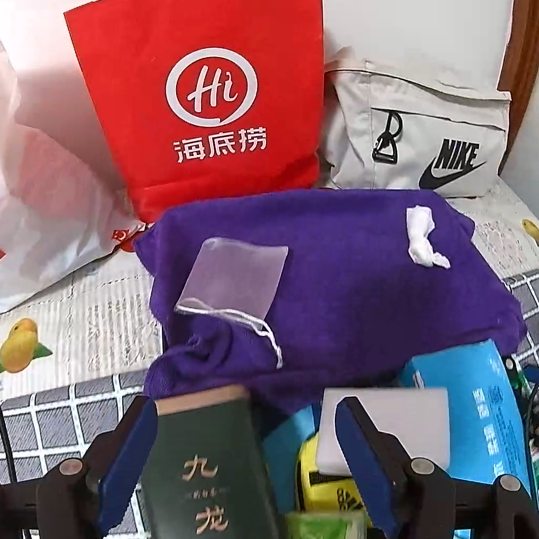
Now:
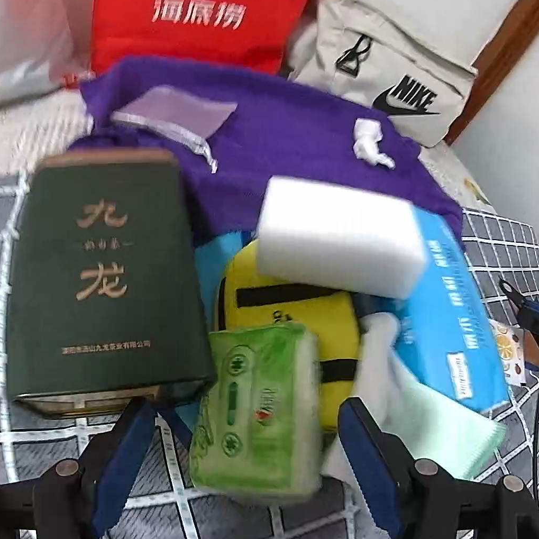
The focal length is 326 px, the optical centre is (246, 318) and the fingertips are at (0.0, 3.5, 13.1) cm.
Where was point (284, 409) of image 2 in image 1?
out of view
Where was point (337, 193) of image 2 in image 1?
[380, 397]
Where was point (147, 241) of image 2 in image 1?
[234, 482]
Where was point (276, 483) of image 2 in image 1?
out of view
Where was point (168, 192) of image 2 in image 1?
[242, 431]
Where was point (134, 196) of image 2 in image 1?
[217, 445]
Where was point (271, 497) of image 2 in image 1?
out of view
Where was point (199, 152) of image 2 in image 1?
[262, 334]
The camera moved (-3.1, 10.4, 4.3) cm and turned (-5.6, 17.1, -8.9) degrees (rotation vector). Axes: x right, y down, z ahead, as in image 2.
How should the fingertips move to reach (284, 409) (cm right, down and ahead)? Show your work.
In image 1: out of view, so can't triangulate
Depth by eye ≈ 12.2 cm
Right of the camera = (x − centre x) × depth / focal length = (284 − 246) × 12.2 / 326 = 1.4 cm
Down from the camera = (y − centre y) × depth / focal length = (409 − 318) × 12.2 / 326 = 3.4 cm
Offset = (right, down, depth) − fingertips = (1.4, 3.4, 12.2) − (0.0, 3.5, 13.1) = (1.4, -0.1, -0.9) cm
Between the fingers? yes
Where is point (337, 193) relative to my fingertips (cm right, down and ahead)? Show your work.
In image 1: (380, 397)
Lens distortion: too large to triangulate
Depth by eye ≈ 15.5 cm
Right of the camera ≈ 4.7 cm
Down from the camera ≈ -6.5 cm
Offset = (right, down, depth) − fingertips = (4.7, -6.5, 15.5) − (0.0, 3.5, 13.1) = (4.7, -10.0, 2.4) cm
Between the fingers? no
